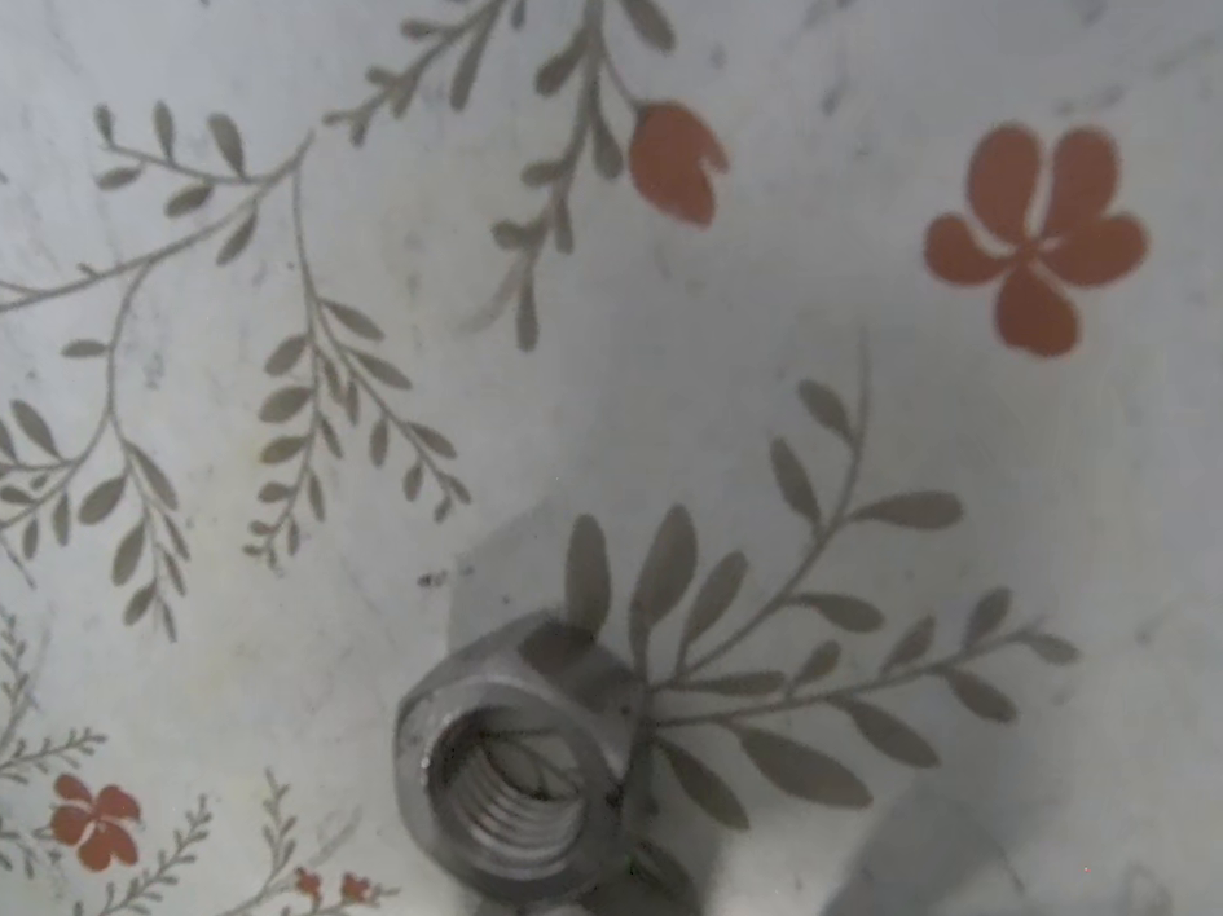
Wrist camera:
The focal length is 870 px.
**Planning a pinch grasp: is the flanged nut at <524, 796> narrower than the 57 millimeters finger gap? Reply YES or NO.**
YES.

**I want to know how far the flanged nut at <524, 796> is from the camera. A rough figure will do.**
About 9 centimeters.

